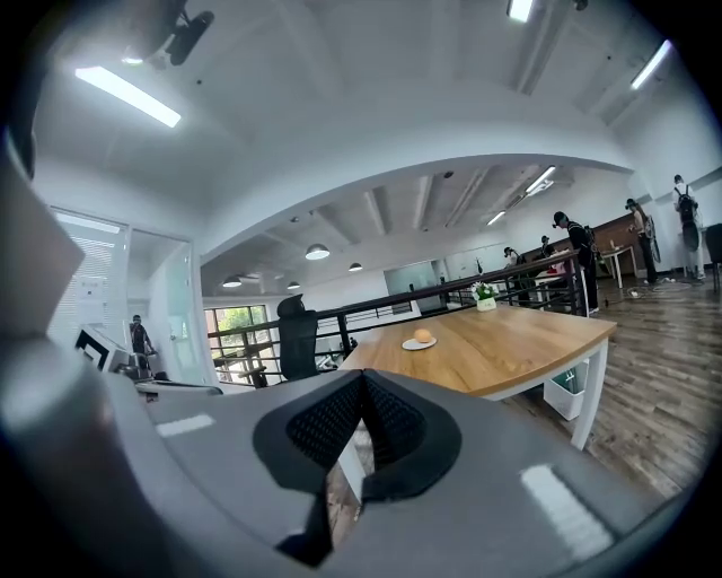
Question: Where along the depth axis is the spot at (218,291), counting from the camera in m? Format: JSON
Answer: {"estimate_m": 4.64}

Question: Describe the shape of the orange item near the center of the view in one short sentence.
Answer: It is roundish.

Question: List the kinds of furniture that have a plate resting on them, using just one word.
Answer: Table

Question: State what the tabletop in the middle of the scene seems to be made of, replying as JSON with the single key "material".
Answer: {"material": "wood"}

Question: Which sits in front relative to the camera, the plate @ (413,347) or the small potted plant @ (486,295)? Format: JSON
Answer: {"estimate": "plate"}

